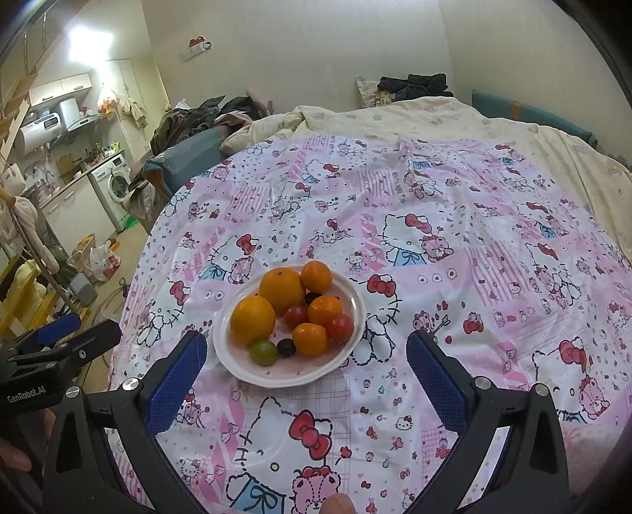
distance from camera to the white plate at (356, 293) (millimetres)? around 310 mm
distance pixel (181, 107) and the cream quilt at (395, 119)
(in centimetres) around 107.3 cm
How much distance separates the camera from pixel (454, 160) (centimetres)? around 53.9 cm
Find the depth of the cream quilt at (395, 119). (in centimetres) around 100.3 cm
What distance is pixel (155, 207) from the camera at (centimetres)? around 77.4 cm
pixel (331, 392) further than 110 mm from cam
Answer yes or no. yes
